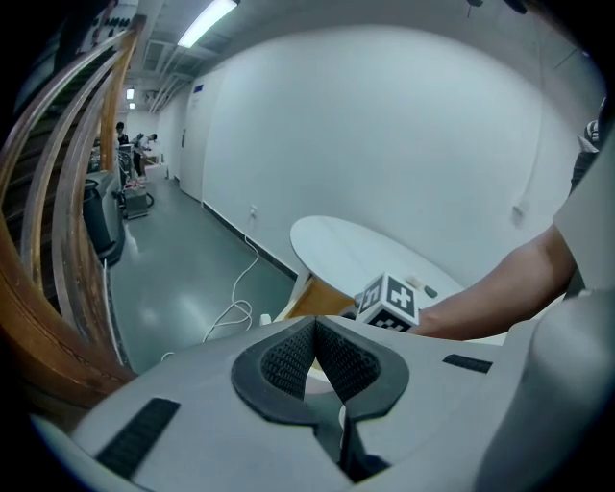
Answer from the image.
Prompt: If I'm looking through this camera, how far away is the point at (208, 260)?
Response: Roughly 3.8 feet.

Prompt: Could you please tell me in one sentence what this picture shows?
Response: It is a wide-angle view from a gripper in an indoor space, with a white table, a person's arm and a patterned black-and-white cube ahead.

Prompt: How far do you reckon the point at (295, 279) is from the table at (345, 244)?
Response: Roughly 2.9 feet.

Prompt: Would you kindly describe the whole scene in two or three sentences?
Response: A dark-jawed gripper fills the bottom of this fisheye view, and beyond it are a rounded white table, a person's bare forearm and a cube with black-and-white markings. A wooden structure with curved slats stands on the left, and a white cable trails across the greenish-grey floor. Farther back, a few people can be seen in the distance under bright ceiling lights.

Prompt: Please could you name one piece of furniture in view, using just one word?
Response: Table

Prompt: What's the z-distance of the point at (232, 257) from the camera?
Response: Roughly 4.3 feet.

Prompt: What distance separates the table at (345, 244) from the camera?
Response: Roughly 1.7 feet.

